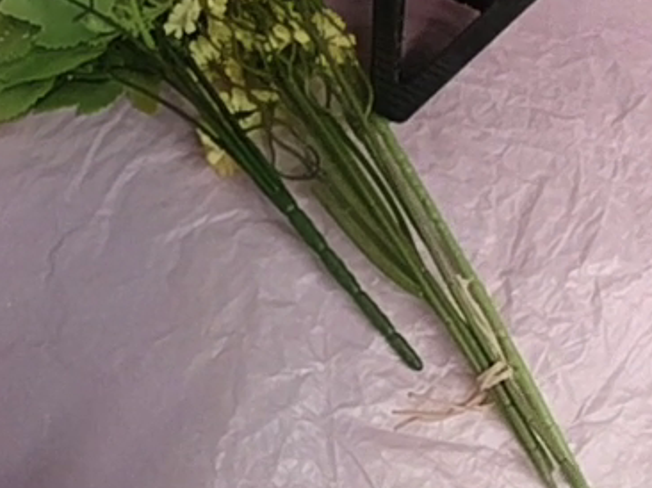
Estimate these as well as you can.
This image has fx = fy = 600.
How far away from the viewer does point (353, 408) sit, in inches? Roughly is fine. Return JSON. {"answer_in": 8}
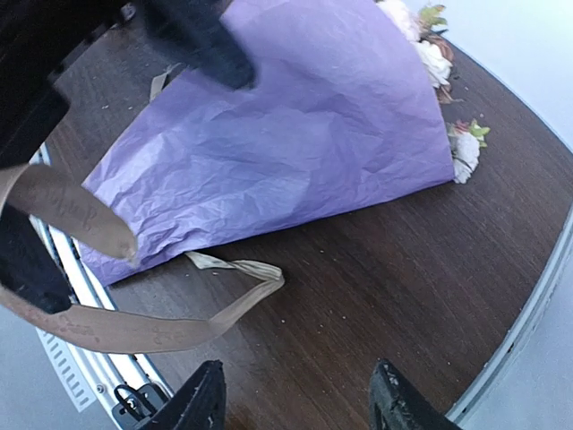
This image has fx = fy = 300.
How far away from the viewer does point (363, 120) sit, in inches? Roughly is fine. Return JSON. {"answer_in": 10}
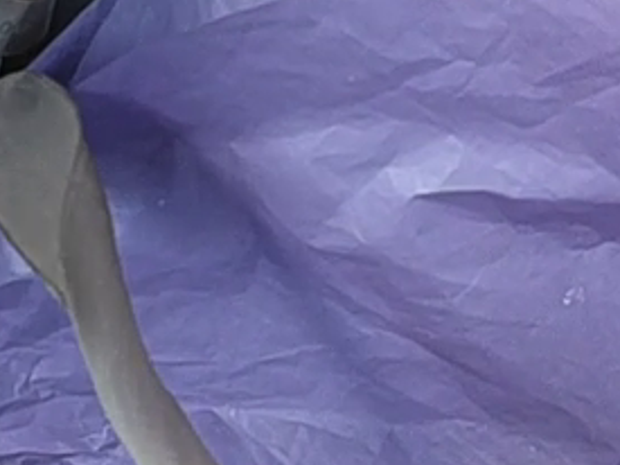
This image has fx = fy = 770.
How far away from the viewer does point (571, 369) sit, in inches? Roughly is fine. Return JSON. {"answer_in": 7}
